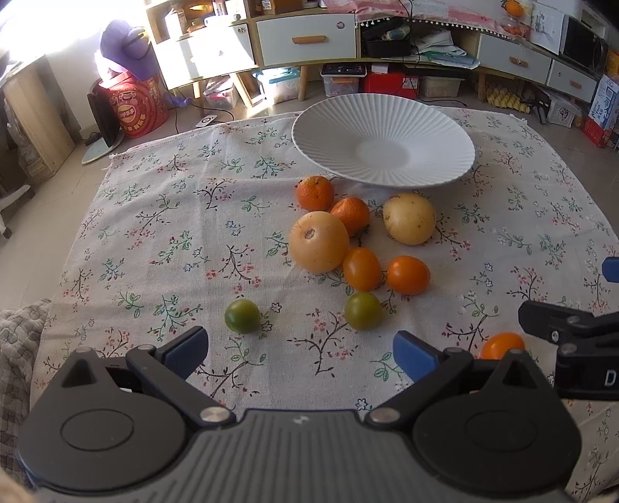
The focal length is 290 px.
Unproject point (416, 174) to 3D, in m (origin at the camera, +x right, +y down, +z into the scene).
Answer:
(0.121, -0.094, 0.273)

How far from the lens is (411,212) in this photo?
22.9cm

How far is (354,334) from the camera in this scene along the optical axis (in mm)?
216

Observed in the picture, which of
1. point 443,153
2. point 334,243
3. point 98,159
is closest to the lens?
point 334,243

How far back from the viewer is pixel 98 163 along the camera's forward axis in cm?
105.8

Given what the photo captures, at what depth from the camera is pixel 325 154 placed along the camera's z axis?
290 millimetres

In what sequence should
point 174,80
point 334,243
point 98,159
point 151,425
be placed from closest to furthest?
point 151,425
point 334,243
point 174,80
point 98,159

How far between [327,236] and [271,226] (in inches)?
3.20

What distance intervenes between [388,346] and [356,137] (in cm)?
25.7

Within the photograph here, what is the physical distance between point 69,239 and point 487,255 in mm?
1178

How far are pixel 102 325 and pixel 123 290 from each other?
0.144 ft

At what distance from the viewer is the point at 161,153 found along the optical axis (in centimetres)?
39.0

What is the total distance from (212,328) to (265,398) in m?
0.075

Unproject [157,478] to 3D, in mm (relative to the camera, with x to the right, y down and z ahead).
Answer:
(-26, 39, 37)

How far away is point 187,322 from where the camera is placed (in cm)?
23.4

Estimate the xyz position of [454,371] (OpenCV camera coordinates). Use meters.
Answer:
(0.047, 0.033, 0.075)

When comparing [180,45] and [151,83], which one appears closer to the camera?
[180,45]

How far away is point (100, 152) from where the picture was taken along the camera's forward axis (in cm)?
107.8

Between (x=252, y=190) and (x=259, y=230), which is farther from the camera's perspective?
(x=252, y=190)

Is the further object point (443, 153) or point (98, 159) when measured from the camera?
point (98, 159)

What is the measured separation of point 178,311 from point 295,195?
159 mm

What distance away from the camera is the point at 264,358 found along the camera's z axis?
21.2 cm

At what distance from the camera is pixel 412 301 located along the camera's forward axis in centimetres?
21.9
